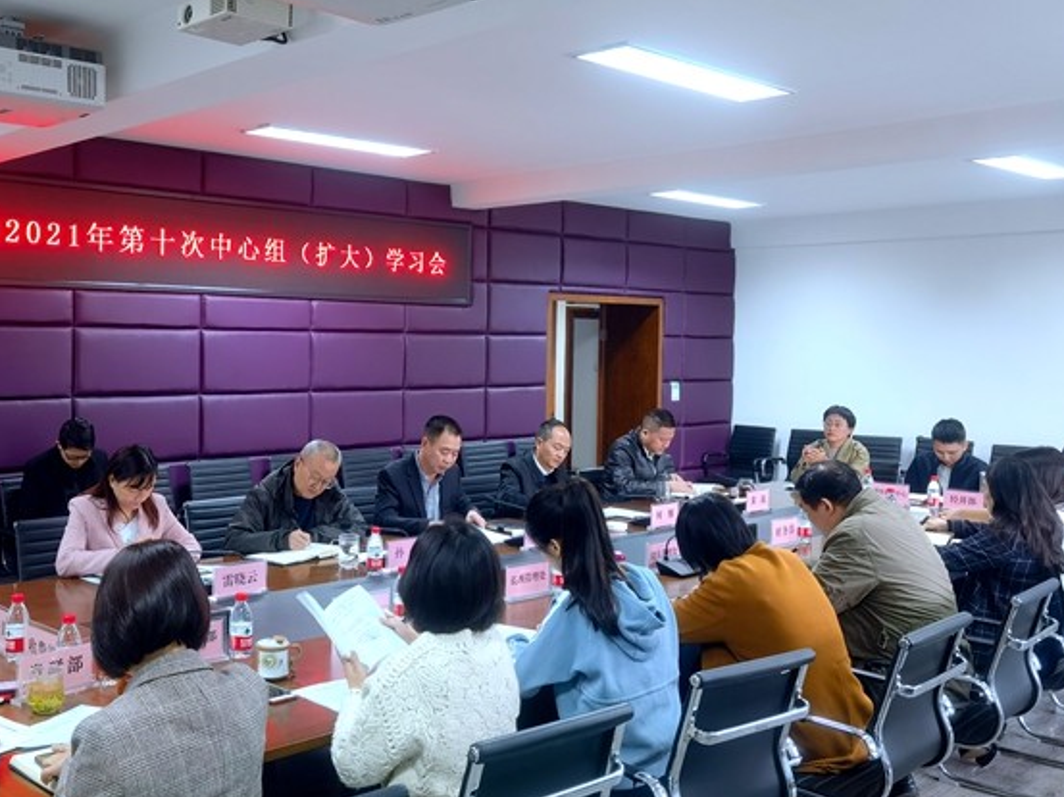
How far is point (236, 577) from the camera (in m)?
3.866
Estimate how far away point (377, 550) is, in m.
4.509
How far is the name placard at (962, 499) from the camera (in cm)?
603.8
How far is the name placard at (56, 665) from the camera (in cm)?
280.4
